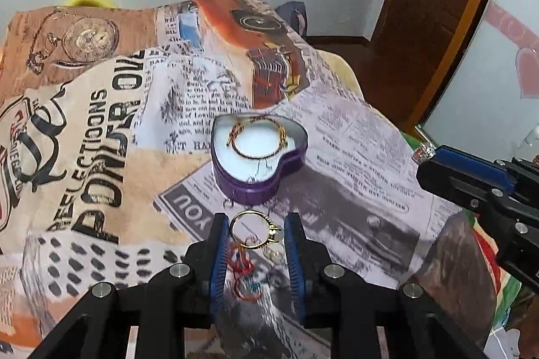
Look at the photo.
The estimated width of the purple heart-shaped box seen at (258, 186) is 9.6 cm.
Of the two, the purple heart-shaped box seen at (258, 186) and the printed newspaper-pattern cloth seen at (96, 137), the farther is the printed newspaper-pattern cloth.
